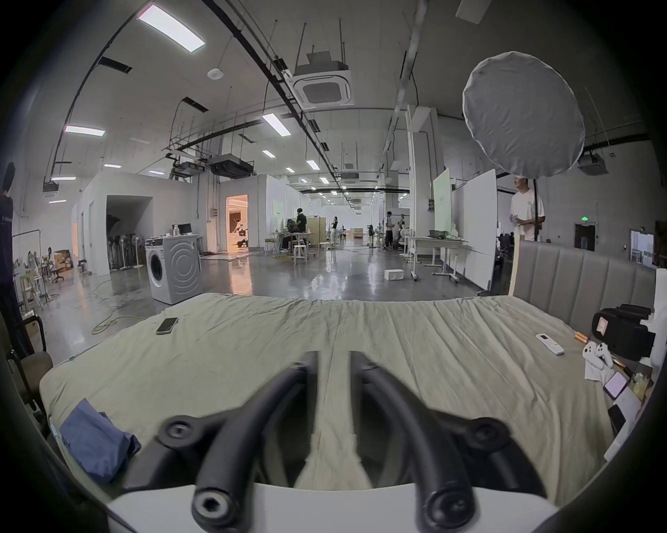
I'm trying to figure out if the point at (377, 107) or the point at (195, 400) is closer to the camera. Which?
point at (195, 400)
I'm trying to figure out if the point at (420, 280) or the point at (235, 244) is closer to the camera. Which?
point at (420, 280)
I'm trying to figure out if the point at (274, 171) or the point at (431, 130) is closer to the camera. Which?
point at (431, 130)
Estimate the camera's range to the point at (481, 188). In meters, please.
2.35
